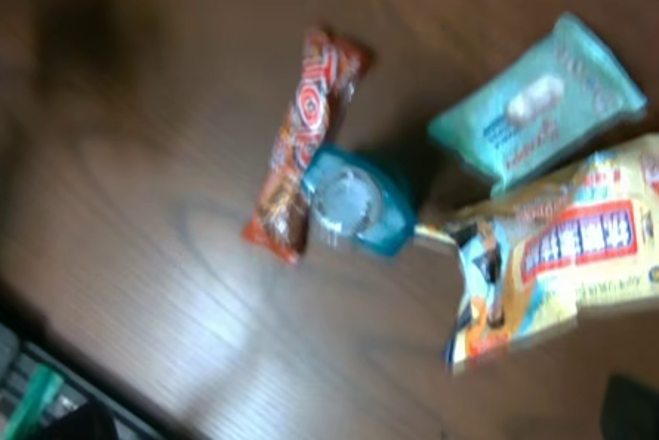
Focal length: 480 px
Question: Sliding the mint wipes pack straight sideways out of the frame, which way is the shorter trip, right or left?
Answer: right

Question: Suppose the photo fades out column by column, beginning on the left. Is the yellow snack bag at (597, 251) gone before the middle of the picture?
Answer: no

Question: Reading the image from right to left, which do you come to first, the mint wipes pack or the red candy bar?
Answer: the mint wipes pack

Question: For someone standing in front of the camera and facing it, is the yellow snack bag at (597, 251) to their left or right?
Answer: left

